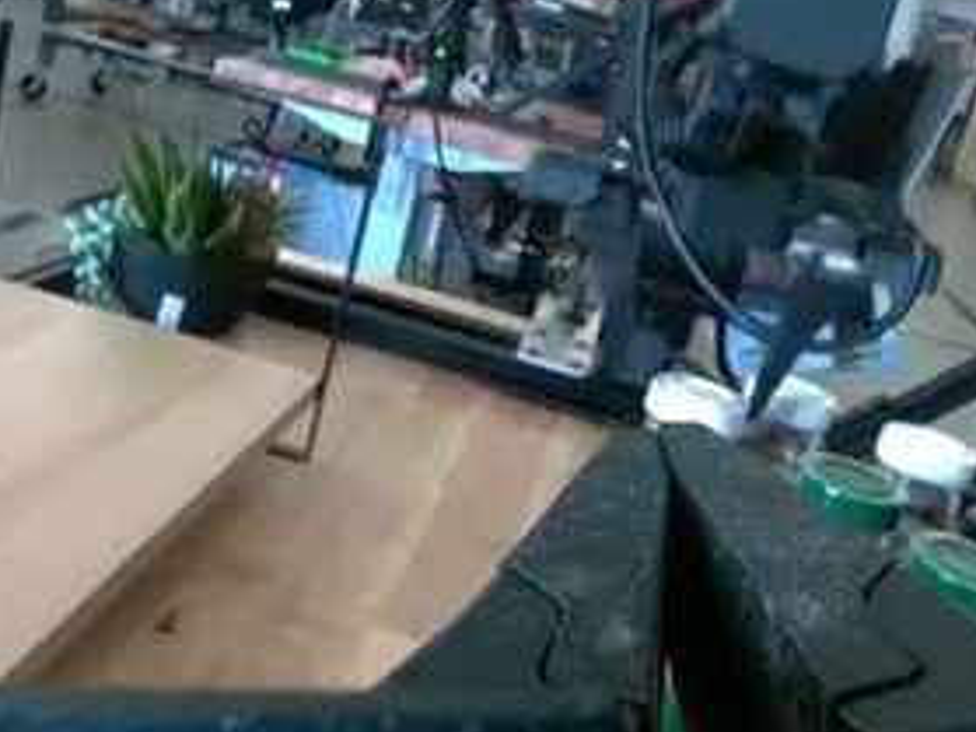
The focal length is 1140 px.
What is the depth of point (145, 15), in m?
4.17
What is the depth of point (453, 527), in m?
0.56
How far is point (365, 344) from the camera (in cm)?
79.0
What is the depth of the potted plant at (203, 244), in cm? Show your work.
Physical size ≈ 10.2 cm
Edges: (112, 214), (272, 267)
Size in pixels = √((272 - 112)² + (267 - 214)²) = 169 px
Depth = focal length · physical size / size in pixels = 1140 · 10.2 / 169 = 68.8 cm
